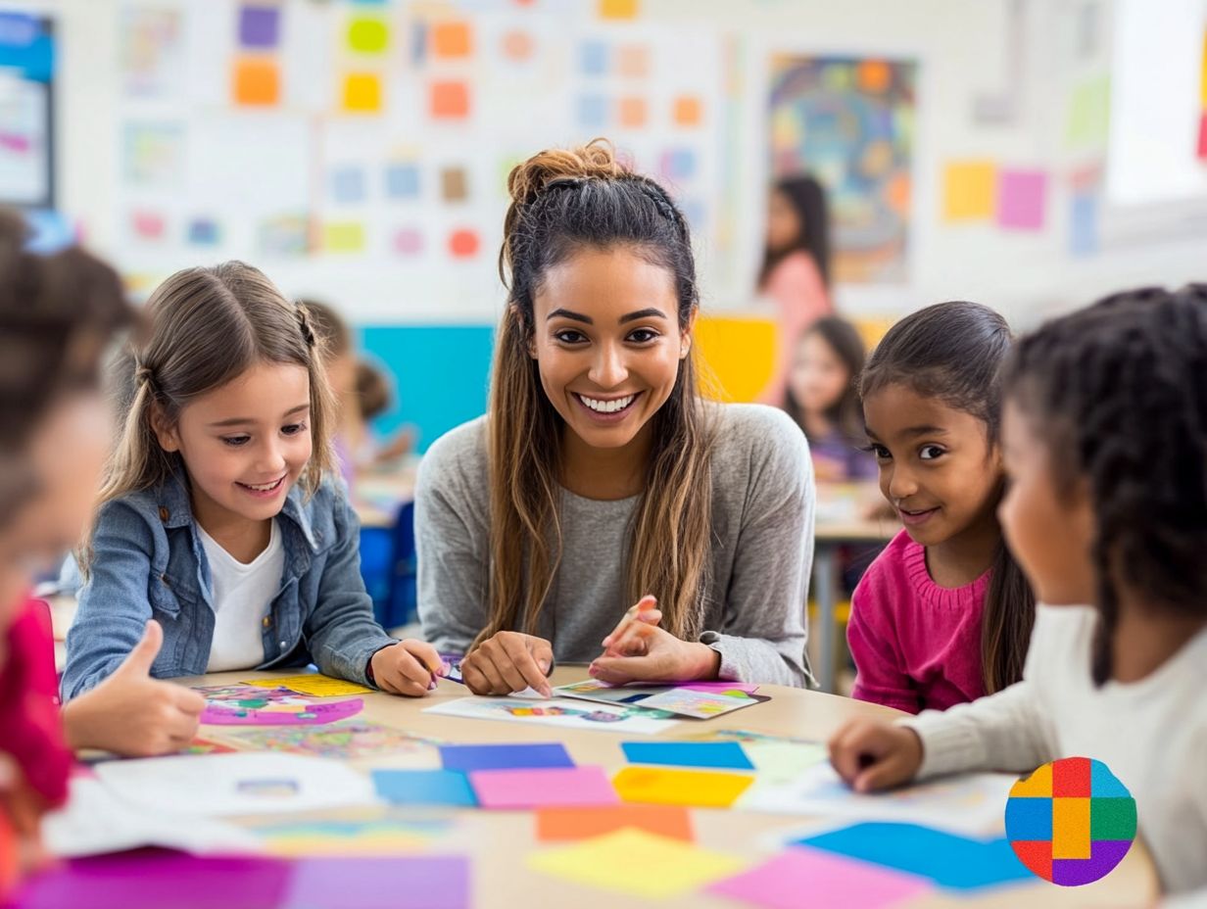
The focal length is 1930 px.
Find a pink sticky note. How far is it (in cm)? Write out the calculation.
Location: (544, 788)
Edge pixels: (473, 788), (614, 789)
Apparent span = √((614 − 473)² + (789 − 788)²) = 141 px
True span ≈ 9.6 cm
Distance from the camera = focal length × true span ÷ apparent span = 1930 × 9.6 ÷ 141 = 131.4 cm
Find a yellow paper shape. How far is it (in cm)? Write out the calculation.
Location: (636, 863)
Edge pixels: (527, 858), (743, 868)
Apparent span = √((743 − 527)² + (868 − 858)²) = 216 px
True span ≈ 13.0 cm
Distance from the camera = focal length × true span ÷ apparent span = 1930 × 13.0 ÷ 216 = 116.2 cm
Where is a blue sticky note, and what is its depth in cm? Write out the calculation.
Location: (926, 852)
Edge pixels: (796, 840), (1035, 877)
Apparent span = √((1035 − 796)² + (877 − 840)²) = 242 px
True span ≈ 14.9 cm
Distance from the camera = focal length × true span ÷ apparent span = 1930 × 14.9 ÷ 242 = 118.8 cm
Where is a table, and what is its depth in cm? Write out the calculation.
Location: (711, 825)
Edge pixels: (204, 731), (1153, 876)
Apparent span = √((1153 − 204)² + (876 − 731)²) = 960 px
True span ≈ 61.1 cm
Distance from the camera = focal length × true span ÷ apparent span = 1930 × 61.1 ÷ 960 = 122.8 cm
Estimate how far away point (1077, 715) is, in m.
1.260
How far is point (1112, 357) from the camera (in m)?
1.182
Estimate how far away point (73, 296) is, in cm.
104.7
